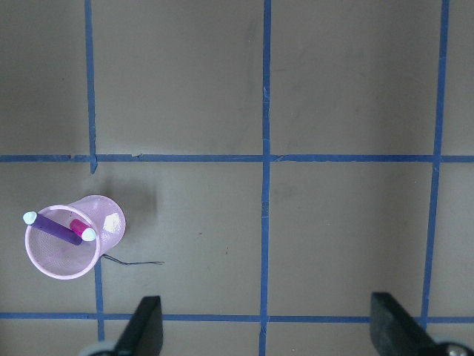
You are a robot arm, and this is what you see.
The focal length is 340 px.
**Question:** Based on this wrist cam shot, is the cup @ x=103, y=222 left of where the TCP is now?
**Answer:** yes

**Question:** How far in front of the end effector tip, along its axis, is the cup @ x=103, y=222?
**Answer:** 0.280 meters

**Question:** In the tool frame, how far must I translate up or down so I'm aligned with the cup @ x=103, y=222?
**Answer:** down by 0.025 meters

